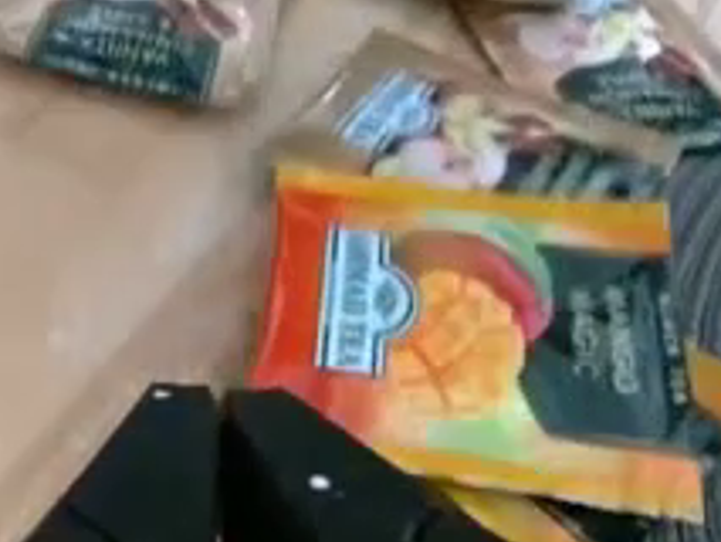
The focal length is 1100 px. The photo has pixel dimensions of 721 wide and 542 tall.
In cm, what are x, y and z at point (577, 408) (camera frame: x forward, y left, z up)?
(20.3, -3.5, -2.3)

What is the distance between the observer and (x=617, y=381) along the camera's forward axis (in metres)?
0.21

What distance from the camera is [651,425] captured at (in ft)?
0.67

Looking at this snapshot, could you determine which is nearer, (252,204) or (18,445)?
(18,445)

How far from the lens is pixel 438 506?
80 mm

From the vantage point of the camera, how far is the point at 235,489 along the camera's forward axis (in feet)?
0.29

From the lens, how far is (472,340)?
20.6cm

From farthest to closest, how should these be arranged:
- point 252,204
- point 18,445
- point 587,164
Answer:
1. point 587,164
2. point 252,204
3. point 18,445

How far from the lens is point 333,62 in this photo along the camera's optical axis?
0.27 meters

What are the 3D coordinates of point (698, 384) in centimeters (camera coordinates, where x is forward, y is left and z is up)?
(22.6, -6.1, -2.1)

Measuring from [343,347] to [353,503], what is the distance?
0.400 ft

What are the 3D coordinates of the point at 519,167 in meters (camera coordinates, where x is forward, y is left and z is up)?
(0.252, -0.033, 0.023)

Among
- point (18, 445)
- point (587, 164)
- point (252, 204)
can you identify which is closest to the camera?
point (18, 445)

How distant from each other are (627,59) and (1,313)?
0.18 m

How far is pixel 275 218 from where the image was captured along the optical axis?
0.752ft

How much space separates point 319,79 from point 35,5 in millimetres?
70

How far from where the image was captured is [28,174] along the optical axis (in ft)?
0.71

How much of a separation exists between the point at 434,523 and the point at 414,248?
0.14 m

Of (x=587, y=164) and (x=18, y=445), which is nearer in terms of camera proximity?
(x=18, y=445)

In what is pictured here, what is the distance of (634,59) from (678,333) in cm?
10.4

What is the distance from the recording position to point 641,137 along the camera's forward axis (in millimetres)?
278

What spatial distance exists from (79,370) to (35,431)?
0.049 feet
